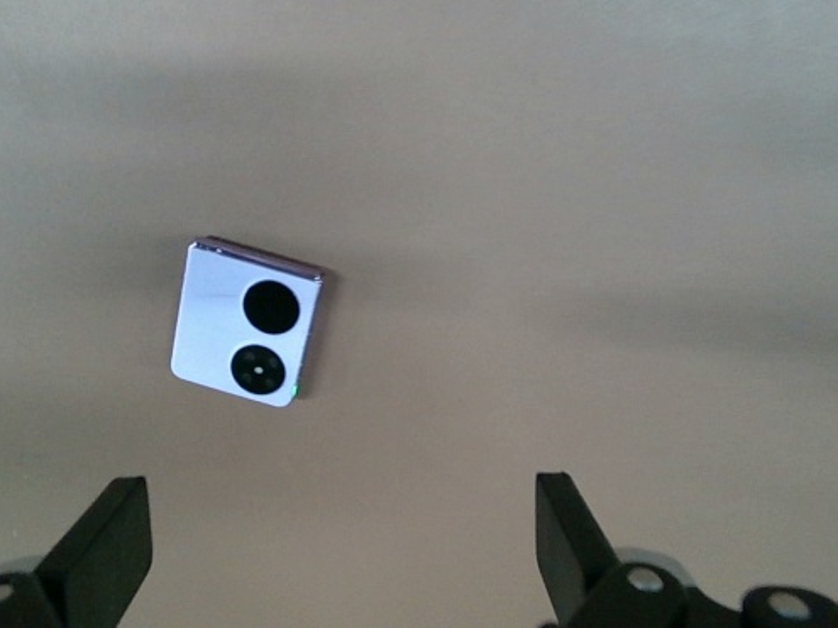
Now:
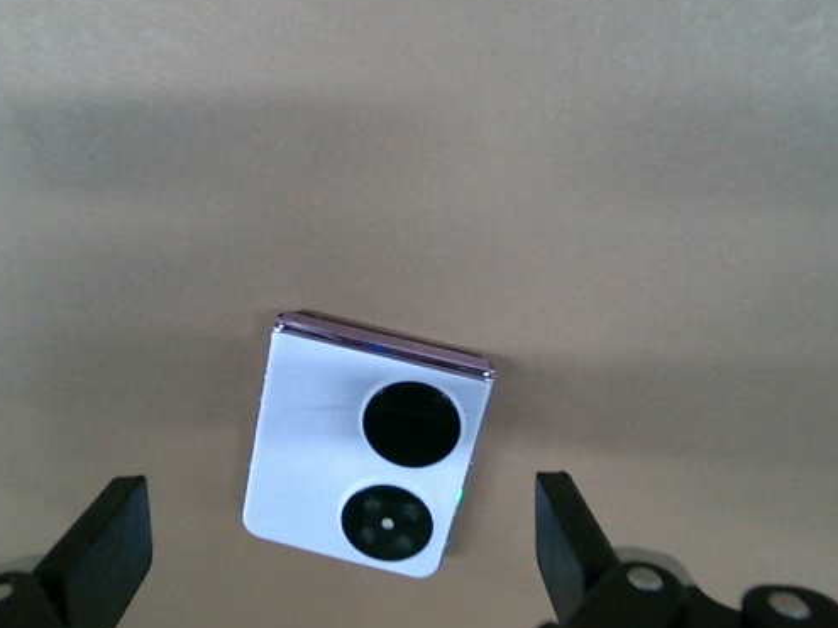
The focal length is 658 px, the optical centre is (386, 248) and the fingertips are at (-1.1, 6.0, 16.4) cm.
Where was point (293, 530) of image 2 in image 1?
[202, 374]
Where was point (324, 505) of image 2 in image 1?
[220, 358]
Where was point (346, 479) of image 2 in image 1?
[233, 341]
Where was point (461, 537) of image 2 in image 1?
[308, 385]
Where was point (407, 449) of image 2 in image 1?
[269, 322]
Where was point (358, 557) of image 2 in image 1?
[241, 392]
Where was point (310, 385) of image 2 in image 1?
[212, 282]
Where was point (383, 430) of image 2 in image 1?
[255, 311]
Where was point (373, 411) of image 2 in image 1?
[249, 298]
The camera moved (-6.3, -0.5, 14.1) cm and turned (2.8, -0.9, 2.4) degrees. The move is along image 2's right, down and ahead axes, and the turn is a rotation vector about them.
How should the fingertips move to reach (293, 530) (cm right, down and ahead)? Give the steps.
Same point in image 1: (202, 374)
Lens distortion: small
Without the rotation = (202, 374) rotated by (-2.8, 0.9, -2.4) degrees = (217, 415)
Disparity in y = 415 - 530 = -115 px
Pixels from centre = 415 - 248 = 167 px
Depth = (focal length × move down - pixels from centre × move ahead) / disparity = (658 × (-0.5) - 167 × 14.1) / (-115) = (-329 - 2354.7) / (-115) = -2683.7 / (-115) = 23.3 cm
Right of the camera = (x - centre x) × depth / focal length = (293 - 386) × 23.3 / 658 = -3.3 cm
Down from the camera = (y - centre y) × depth / focal length = (530 - 248) × 23.3 / 658 = 10.0 cm
Offset = (right, down, depth) - fingertips = (-3.3, 10.0, 23.3) - (-1.1, 6.0, 16.4) = (-2.2, 4.0, 6.9) cm
Between the fingers? no
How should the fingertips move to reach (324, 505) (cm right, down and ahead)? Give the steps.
Same point in image 1: (220, 358)
Lens distortion: small
Without the rotation = (220, 358) rotated by (-2.8, 0.9, -2.4) degrees = (235, 398)
Disparity in y = 398 - 505 = -107 px
Pixels from centre = 398 - 248 = 150 px
Depth = (focal length × move down - pixels from centre × move ahead) / disparity = (658 × (-0.5) - 150 × 14.1) / (-107) = (-329 - 2115) / (-107) = -2444 / (-107) = 22.8 cm
Right of the camera = (x - centre x) × depth / focal length = (324 - 386) × 22.8 / 658 = -2.1 cm
Down from the camera = (y - centre y) × depth / focal length = (505 - 248) × 22.8 / 658 = 8.9 cm
Offset = (right, down, depth) - fingertips = (-2.1, 8.9, 22.8) - (-1.1, 6.0, 16.4) = (-1.0, 2.9, 6.4) cm
Between the fingers? no
